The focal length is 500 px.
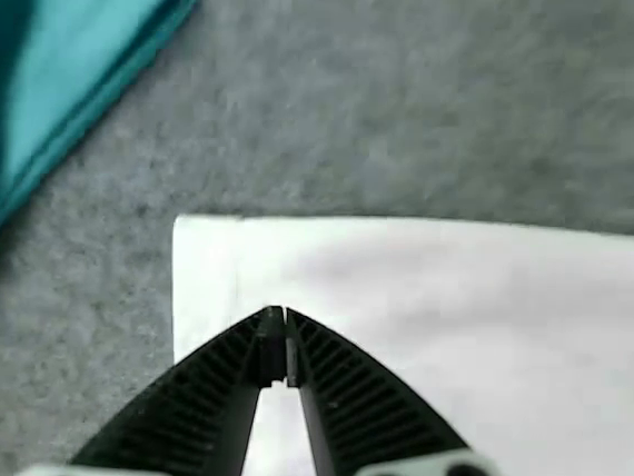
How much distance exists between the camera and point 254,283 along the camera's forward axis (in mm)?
157

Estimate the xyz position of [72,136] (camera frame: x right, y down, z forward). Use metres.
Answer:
(-0.070, -0.029, 0.143)

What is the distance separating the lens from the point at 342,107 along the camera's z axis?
150mm

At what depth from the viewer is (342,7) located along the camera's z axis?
0.144m

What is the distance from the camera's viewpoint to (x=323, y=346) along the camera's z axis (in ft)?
0.365

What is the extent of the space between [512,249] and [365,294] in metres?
0.048

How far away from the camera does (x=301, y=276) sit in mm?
158

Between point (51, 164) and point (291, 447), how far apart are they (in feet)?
0.379

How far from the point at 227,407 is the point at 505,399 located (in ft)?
0.372

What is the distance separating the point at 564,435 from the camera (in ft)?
0.573

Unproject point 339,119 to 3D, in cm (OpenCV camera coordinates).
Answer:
(0.7, -3.5, 15.0)

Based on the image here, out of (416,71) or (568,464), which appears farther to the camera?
(568,464)

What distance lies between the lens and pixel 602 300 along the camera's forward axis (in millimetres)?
167

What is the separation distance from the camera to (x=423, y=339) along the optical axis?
16.4 centimetres

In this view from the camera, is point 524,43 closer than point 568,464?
Yes

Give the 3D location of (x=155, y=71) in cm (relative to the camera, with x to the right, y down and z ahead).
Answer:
(-4.6, -4.8, 14.4)

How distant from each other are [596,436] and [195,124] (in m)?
0.168

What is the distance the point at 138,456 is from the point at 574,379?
0.147 meters

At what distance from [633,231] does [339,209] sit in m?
0.094

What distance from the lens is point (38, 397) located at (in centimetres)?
15.8

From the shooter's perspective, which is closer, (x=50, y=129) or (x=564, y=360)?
(x=50, y=129)
